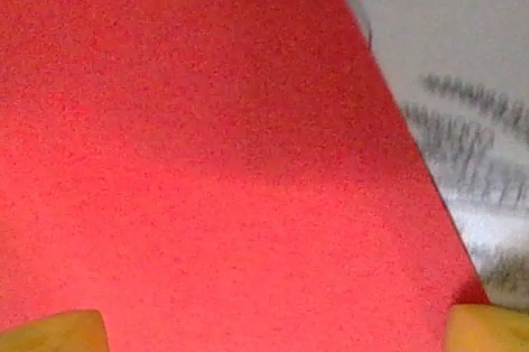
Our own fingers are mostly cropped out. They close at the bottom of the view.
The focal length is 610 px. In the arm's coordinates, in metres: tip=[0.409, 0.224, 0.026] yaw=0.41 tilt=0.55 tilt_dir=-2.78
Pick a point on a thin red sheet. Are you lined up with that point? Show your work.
Thin red sheet: pixel (73, 56)
Going straight down, the gripper lands at: (319, 286)
Error right in the picture: about -0.051 m
Error up in the picture: about 0.034 m
Picture right, in the arm's axes = (cos(yaw), sin(yaw)) = (cos(0.41), sin(0.41)) = (0.917, 0.399)
Picture up, in the arm's axes = (-sin(yaw), cos(yaw)) = (-0.399, 0.917)
Move = error right * picture right + error up * picture up = -0.051 * (0.917, 0.399) + 0.034 * (-0.399, 0.917) = (-0.060, 0.011) m
New position = tip + move = (0.409, 0.224) + (-0.060, 0.011) = (0.349, 0.235) m
Distance to move = sqrt((-0.060)^2 + 0.011^2) = 0.061 m
Lined up (within 0.02 m)? 0.061 >= 0.02, so no
